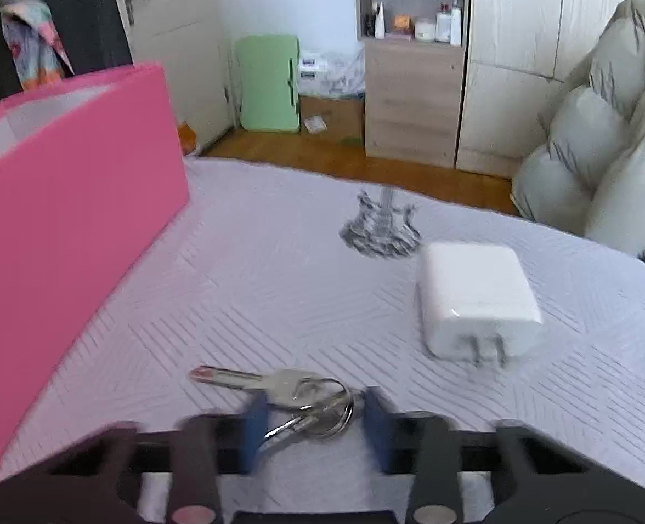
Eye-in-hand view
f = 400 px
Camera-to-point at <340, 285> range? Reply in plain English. Along the camera's viewing axis, the point at <340, 285> is 22.0 centimetres out.
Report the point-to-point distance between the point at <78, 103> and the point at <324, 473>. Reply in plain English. distance from the point at <78, 103> to the point at <324, 473> is roughly 31.3 centimetres
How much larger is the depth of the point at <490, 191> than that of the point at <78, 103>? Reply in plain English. The extra depth of the point at <490, 191> over the point at <78, 103> is 148.0 centimetres.
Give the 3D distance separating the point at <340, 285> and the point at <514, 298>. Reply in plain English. distance from the point at <340, 285> to the point at <514, 298> is roughly 9.2 centimetres
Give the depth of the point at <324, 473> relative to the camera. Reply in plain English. Measured from the camera, the point at <324, 473> is 13.8 centimetres away.
